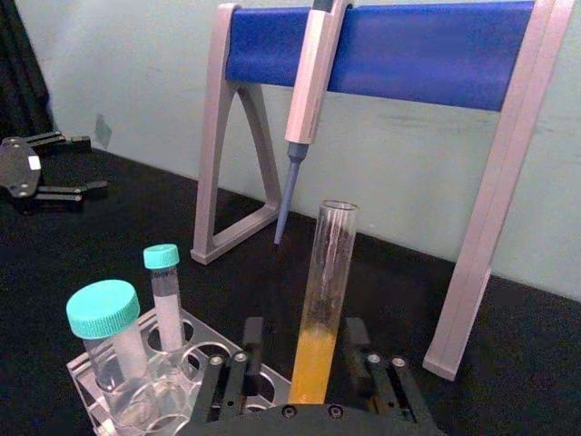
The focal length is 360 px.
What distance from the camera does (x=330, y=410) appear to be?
99 millimetres

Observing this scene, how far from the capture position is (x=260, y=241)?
479 millimetres

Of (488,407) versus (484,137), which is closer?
(488,407)

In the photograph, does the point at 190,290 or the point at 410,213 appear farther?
the point at 410,213

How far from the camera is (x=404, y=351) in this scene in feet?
1.04

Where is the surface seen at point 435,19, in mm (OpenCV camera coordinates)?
(104, -141, 251)

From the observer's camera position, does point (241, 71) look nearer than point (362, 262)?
Yes

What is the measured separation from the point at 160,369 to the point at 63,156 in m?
0.73

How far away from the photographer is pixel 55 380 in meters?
0.28

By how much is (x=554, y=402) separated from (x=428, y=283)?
0.15 m

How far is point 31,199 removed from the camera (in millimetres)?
316

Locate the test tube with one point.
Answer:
(322,310)

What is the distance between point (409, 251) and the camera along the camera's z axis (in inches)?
17.88

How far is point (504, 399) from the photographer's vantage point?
27.5 centimetres

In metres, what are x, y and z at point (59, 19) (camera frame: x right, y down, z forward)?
(-0.457, -0.398, 0.709)

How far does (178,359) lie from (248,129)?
0.39 meters

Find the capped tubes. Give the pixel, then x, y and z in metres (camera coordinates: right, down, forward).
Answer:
[104,327], at (-0.092, 0.055, 0.178)

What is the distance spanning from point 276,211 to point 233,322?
217 millimetres

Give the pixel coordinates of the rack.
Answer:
(196, 354)

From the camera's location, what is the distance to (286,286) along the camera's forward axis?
0.40 metres
